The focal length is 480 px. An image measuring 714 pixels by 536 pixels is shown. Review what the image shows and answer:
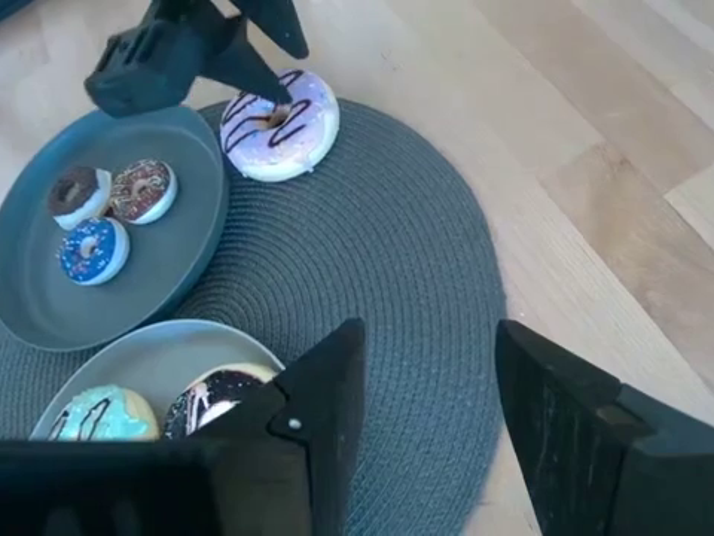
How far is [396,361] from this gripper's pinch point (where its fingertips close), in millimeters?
162

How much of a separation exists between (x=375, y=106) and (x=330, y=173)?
0.193 feet

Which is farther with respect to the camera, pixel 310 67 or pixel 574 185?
pixel 310 67

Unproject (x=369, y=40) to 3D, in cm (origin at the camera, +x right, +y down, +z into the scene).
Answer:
(1.0, -17.0, 36.1)

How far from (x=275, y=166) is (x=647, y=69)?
238mm

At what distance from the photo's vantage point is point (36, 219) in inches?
15.49

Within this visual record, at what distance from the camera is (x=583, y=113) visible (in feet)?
0.931

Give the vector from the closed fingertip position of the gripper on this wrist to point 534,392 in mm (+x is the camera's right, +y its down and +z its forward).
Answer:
(13, 3, -25)

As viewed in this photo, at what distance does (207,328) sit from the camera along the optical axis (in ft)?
0.949

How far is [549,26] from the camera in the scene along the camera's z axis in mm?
314

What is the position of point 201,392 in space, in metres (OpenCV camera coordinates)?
(-0.081, 0.065, 0.260)

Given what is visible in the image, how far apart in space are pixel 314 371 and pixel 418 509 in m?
0.193

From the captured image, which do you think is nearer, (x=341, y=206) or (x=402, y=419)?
(x=402, y=419)

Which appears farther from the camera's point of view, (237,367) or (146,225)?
(146,225)

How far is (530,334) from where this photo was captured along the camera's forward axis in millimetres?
94

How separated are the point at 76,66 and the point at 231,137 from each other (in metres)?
0.251

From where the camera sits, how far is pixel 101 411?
0.266 m

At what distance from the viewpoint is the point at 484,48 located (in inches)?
12.78

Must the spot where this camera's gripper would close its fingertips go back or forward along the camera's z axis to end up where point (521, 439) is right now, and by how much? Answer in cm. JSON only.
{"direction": "back", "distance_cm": 1.8}

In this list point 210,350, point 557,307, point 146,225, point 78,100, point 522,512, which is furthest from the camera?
point 78,100

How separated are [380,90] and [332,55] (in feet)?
0.184

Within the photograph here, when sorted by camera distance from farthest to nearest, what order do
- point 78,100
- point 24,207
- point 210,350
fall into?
1. point 78,100
2. point 24,207
3. point 210,350

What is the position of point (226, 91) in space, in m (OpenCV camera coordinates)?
(-0.103, -0.140, 0.390)

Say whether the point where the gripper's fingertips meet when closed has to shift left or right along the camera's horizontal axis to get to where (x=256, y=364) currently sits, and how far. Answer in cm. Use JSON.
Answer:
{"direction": "left", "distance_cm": 7.4}

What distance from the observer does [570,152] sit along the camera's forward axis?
27.8 cm

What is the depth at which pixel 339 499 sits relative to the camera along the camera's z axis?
0.077 meters

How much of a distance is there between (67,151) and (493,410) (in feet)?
1.240
